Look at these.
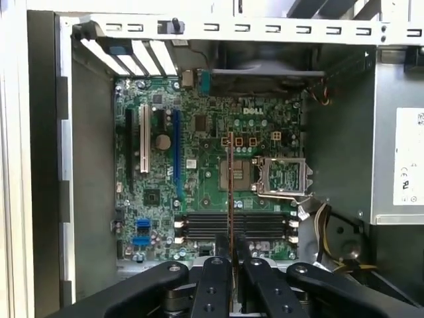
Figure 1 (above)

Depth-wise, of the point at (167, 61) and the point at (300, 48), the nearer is the point at (300, 48).
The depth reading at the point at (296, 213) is 0.353 meters.
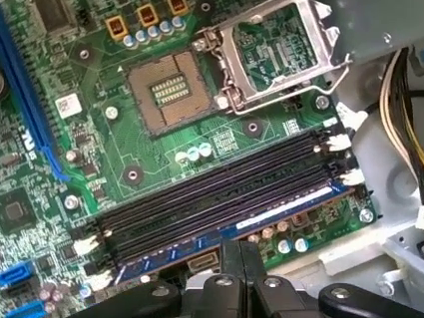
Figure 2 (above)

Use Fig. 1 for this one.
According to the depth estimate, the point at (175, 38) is 0.186 meters from the camera.
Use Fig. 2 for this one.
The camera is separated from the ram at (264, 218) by 0.206 meters.
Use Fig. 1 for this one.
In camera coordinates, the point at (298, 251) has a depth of 0.368 meters.
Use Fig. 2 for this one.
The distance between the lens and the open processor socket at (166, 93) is 0.226 meters.
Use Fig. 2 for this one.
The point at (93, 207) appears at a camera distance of 0.232 meters.
